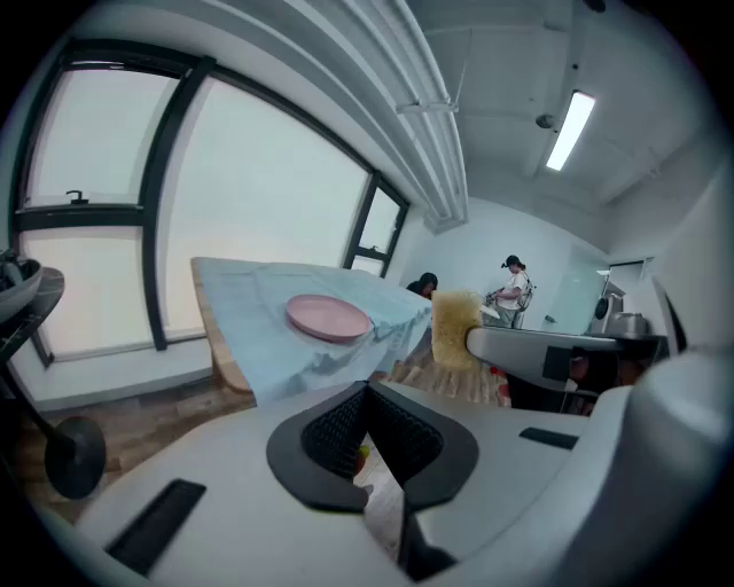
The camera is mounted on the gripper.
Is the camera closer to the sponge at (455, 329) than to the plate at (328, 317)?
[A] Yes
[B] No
[A] Yes
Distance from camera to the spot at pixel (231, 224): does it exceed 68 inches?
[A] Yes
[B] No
[B] No
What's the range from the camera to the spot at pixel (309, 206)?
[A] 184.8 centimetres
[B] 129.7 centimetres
[B] 129.7 centimetres
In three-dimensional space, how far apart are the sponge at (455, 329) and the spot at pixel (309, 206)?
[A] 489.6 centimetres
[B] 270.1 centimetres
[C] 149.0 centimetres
[C] 149.0 centimetres
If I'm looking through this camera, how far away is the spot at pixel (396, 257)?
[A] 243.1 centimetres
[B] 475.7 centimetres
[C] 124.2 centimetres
[A] 243.1 centimetres
